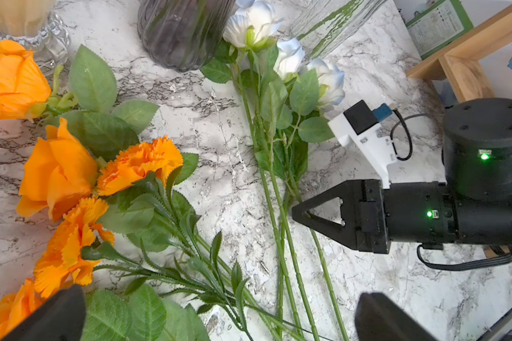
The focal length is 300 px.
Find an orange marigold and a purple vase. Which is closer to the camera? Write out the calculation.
Orange marigold: at (149, 157), depth ~ 24.0 cm
Purple vase: at (187, 4), depth ~ 29.4 cm
Compare the depths: 24.0 < 29.4
Closer to the camera: orange marigold
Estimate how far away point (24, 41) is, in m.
0.272
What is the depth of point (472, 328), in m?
0.448
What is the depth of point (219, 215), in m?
0.331
